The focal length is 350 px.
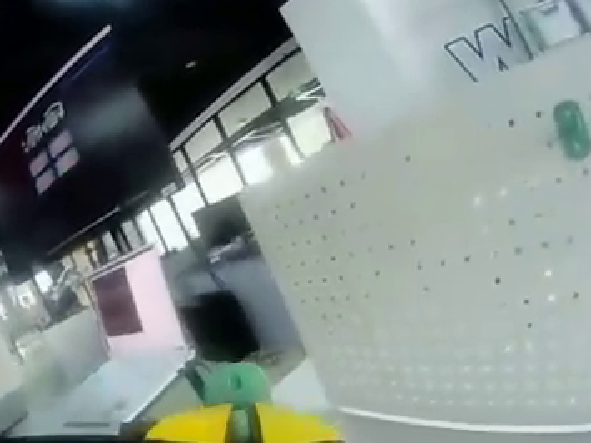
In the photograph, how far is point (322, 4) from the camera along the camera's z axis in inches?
101.53

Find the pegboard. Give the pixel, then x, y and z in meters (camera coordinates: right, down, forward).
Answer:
(483,280), at (0.181, 0.053, 0.298)

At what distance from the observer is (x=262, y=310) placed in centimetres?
258.8

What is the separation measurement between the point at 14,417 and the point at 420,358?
1.290 feet

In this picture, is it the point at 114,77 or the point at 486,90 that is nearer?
the point at 486,90

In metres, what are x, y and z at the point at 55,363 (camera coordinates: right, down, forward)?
(-2.673, 1.629, 3.082)

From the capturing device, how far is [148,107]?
0.546 meters

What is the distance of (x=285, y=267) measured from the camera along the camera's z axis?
46.9cm

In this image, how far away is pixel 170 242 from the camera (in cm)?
566.6

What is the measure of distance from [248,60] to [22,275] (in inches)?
143.27

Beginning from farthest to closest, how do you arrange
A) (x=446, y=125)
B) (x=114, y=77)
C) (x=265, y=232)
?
(x=114, y=77) > (x=265, y=232) > (x=446, y=125)

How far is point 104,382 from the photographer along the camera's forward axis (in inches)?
26.92

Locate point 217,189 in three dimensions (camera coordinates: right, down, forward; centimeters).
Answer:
(-118.7, -50.3, 529.1)

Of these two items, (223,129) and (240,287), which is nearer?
(240,287)

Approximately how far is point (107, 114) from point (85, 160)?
0.344 ft

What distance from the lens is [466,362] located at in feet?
1.096

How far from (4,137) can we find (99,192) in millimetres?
373

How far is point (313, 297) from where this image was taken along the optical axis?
1.492 ft
